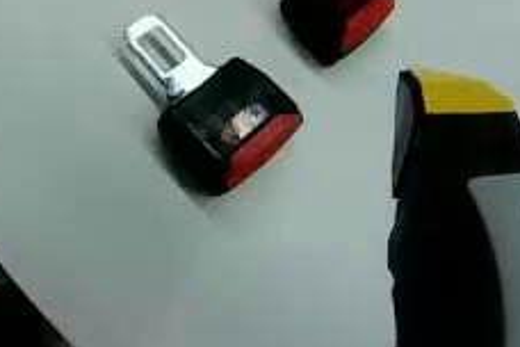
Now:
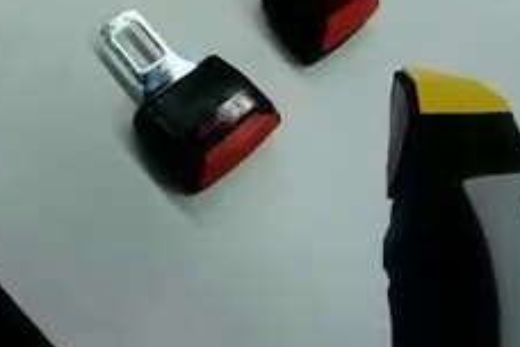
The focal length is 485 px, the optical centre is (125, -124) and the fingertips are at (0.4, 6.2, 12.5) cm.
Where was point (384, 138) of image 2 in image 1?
[389, 138]
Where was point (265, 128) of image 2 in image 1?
[288, 130]
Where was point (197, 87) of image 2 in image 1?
[220, 90]
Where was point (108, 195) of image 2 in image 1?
[132, 199]
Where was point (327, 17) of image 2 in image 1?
[345, 19]
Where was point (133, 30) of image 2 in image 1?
[154, 35]
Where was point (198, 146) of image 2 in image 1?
[223, 148]
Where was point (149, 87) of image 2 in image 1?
[172, 91]
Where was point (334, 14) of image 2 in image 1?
[351, 16]
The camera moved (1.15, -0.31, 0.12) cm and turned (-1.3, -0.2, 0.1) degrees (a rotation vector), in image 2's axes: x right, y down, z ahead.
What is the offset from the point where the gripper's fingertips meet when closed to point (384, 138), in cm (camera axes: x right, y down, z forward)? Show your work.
Match in image 1: (389, 138)
Lens distortion: too large to triangulate
Estimated depth ≈ 19.9 cm
Right of the camera ≈ 13.5 cm
Down from the camera ≈ 13.6 cm
Offset = (right, down, depth) − fingertips = (13.5, 13.6, 19.9) − (0.4, 6.2, 12.5) = (13.1, 7.4, 7.4) cm
Between the fingers? no
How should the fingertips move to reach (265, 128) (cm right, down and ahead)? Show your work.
Match in image 1: (288, 130)
Lens distortion: too large to triangulate
Estimated depth ≈ 18.5 cm
Right of the camera ≈ 6.1 cm
Down from the camera ≈ 11.0 cm
Offset = (right, down, depth) − fingertips = (6.1, 11.0, 18.5) − (0.4, 6.2, 12.5) = (5.7, 4.8, 6.0) cm
Between the fingers? no
